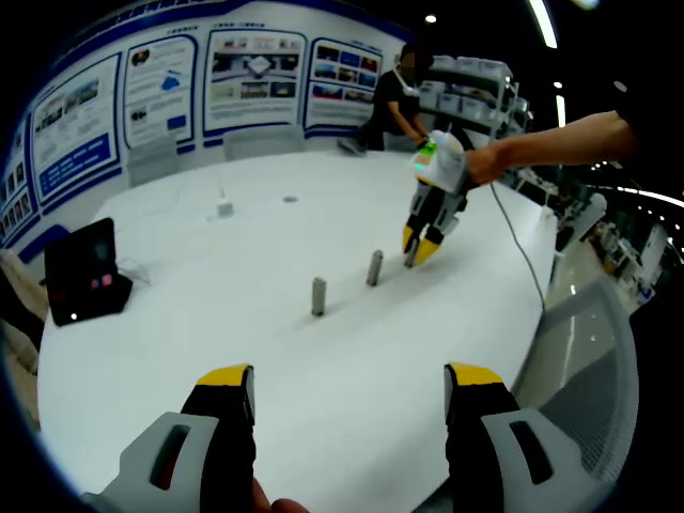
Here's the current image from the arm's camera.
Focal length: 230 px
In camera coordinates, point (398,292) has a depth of 32.7 cm.
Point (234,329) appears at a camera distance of 24.1 cm.
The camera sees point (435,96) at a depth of 200.4 cm.
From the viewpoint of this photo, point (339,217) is 49.6 cm away.
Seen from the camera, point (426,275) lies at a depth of 36.7 cm.
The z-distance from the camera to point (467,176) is 27.2 cm.
